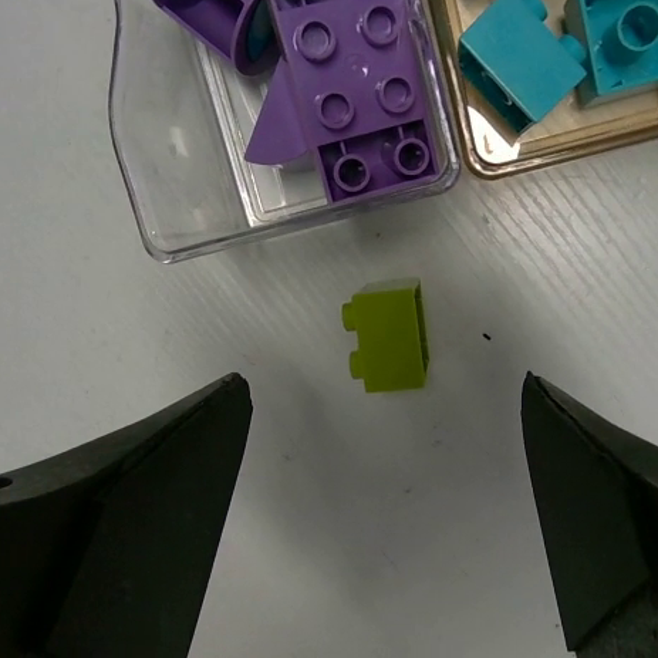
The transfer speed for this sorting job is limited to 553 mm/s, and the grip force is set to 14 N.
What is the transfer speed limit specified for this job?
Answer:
The transfer speed limit is 553 mm/s.
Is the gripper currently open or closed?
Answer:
The gripper is open.
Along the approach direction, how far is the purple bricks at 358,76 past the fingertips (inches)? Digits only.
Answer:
2.1
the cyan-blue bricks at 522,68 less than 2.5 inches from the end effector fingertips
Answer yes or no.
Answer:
No.
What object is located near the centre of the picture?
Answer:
It is a green toy building brick.
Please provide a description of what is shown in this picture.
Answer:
The picture shows a green toy brick on a white surface between two dark gripper fingers, with a clear container of purple pieces and an amber-tinted tray of teal bricks above it.
